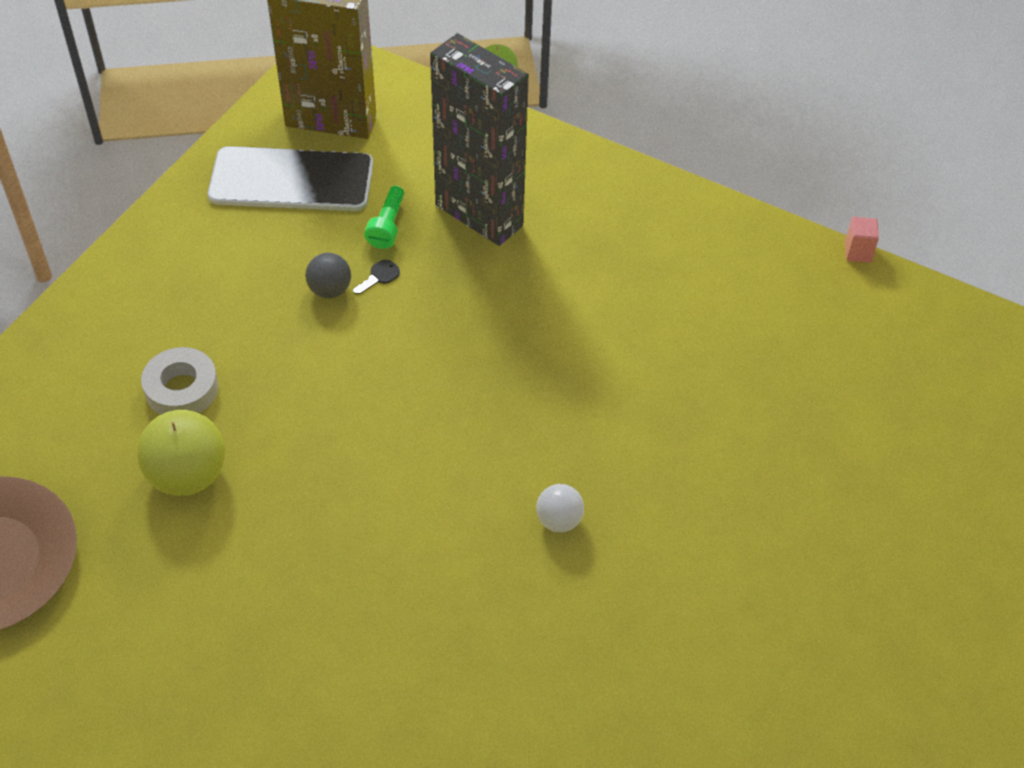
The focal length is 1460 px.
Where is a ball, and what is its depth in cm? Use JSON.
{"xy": [560, 508], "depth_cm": 119.8}
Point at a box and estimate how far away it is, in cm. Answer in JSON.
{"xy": [479, 137], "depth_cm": 132.7}
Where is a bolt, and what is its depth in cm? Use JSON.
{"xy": [384, 224], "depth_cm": 139.5}
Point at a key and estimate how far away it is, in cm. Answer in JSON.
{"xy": [380, 274], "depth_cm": 139.2}
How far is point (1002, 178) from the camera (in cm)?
277.8
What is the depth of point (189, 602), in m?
1.181
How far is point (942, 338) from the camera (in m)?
1.360
